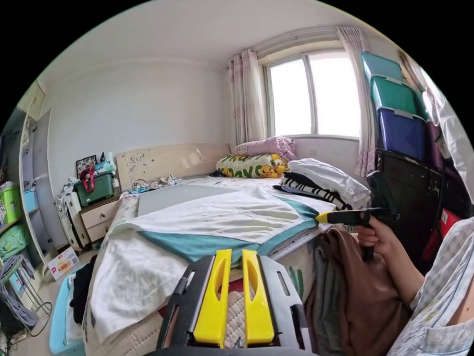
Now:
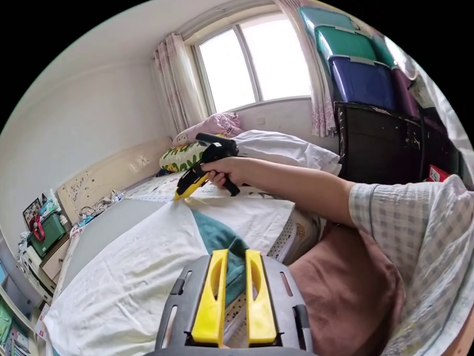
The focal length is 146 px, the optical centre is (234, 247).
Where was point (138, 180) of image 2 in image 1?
[195, 173]
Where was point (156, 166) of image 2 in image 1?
[212, 166]
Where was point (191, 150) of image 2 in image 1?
[249, 161]
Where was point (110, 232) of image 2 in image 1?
[190, 196]
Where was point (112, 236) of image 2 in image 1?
[195, 197]
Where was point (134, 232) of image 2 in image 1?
[228, 196]
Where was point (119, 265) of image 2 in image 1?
[226, 205]
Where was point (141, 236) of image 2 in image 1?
[237, 198]
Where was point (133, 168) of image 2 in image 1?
[190, 162]
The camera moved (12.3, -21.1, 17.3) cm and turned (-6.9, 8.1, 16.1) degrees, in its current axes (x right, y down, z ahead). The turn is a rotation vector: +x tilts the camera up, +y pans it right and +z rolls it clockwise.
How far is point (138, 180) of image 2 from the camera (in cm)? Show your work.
Same point in image 1: (195, 173)
Lens distortion: too large to triangulate
Depth by eye: about 219.6 cm
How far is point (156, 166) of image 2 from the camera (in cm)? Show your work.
Same point in image 1: (212, 166)
Lens distortion: too large to triangulate
Depth by eye: about 239.4 cm
